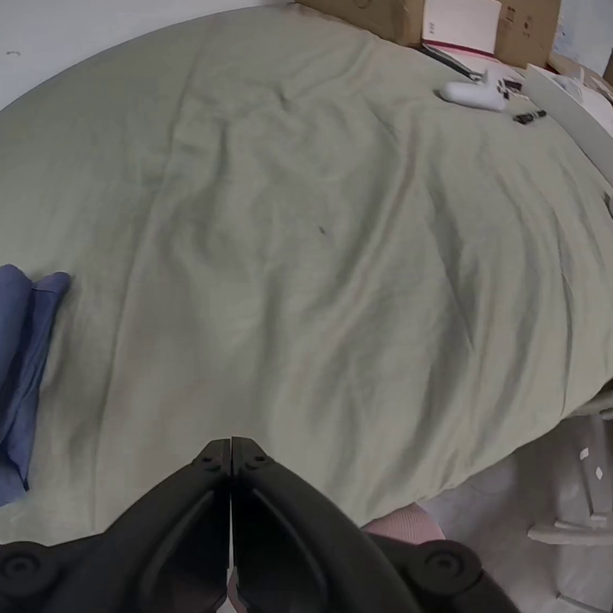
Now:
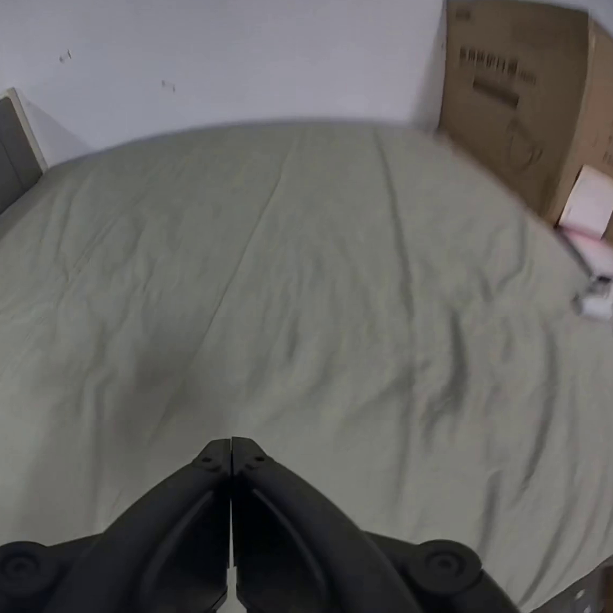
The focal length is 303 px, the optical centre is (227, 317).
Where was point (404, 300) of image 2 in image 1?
[170, 136]
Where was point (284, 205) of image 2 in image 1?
[87, 109]
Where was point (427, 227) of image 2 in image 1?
[226, 71]
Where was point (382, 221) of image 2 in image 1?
[175, 83]
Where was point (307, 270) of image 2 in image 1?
[84, 151]
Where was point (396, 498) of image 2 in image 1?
[125, 326]
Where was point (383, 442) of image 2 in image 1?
[116, 270]
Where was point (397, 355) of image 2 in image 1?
[146, 185]
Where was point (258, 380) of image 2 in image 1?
[24, 255]
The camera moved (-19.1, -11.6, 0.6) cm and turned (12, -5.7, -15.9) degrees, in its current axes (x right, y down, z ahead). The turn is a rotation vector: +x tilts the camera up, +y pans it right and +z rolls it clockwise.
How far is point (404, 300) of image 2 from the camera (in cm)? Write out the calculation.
Same point in image 1: (170, 136)
Lens distortion: too large to triangulate
Depth by eye ≈ 31.6 cm
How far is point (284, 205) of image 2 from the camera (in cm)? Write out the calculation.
Same point in image 1: (87, 109)
Lens distortion: too large to triangulate
Depth by eye ≈ 47.1 cm
